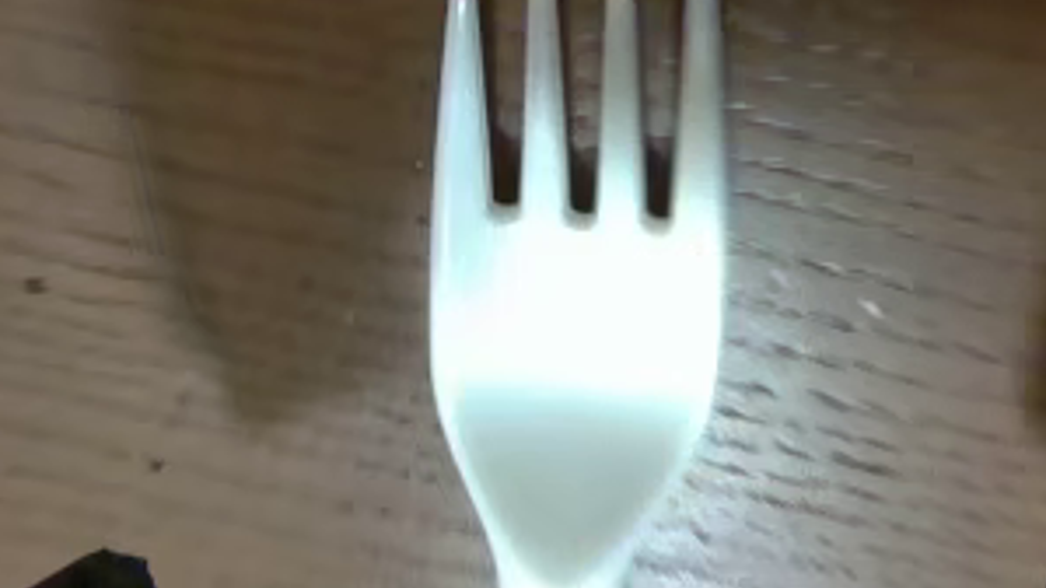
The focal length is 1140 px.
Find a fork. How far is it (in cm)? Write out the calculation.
Pixel: (571, 295)
Edge pixels: (438, 404), (707, 415)
Apparent span = sqrt((707 - 438)^2 + (415 - 404)^2) = 269 px
Real span: about 2.4 cm
Depth = focal length * real span / apparent span = 1140 * 2.4 / 269 = 10.2 cm
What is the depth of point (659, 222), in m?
0.092
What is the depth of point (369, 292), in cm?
10.2
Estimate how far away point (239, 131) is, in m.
0.096
